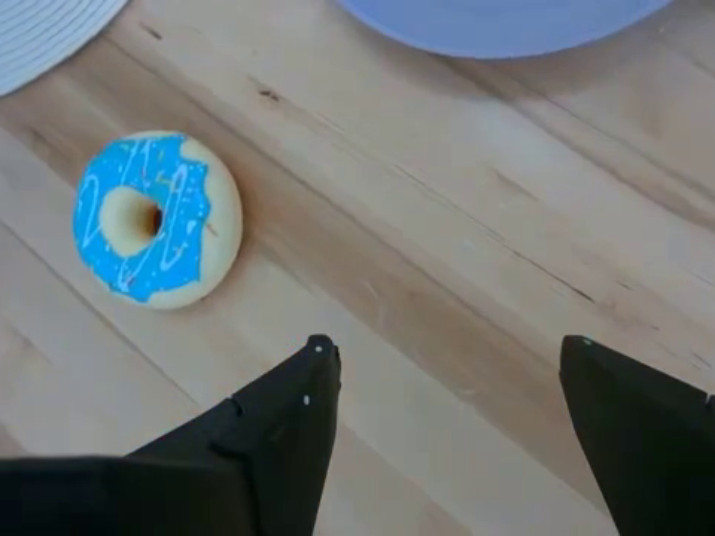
Question: What is the range offset of the larger blue-iced donut at (155, 218) behind pixel (495, 401)?
A. 24 millimeters
B. 14 millimeters
C. 41 millimeters
D. 8 millimeters
Answer: C

Question: What is the range offset of pixel (306, 200) behind pixel (599, 515)?
A. 102 millimeters
B. 30 millimeters
C. 68 millimeters
D. 45 millimeters
Answer: D

Question: What is the range offset of pixel (115, 167) behind pixel (544, 234)?
A. 39 millimeters
B. 71 millimeters
C. 21 millimeters
D. 131 millimeters
Answer: A

Question: What distance is pixel (465, 317) from the camera at?
A. 345 millimeters
B. 589 millimeters
C. 202 millimeters
Answer: C

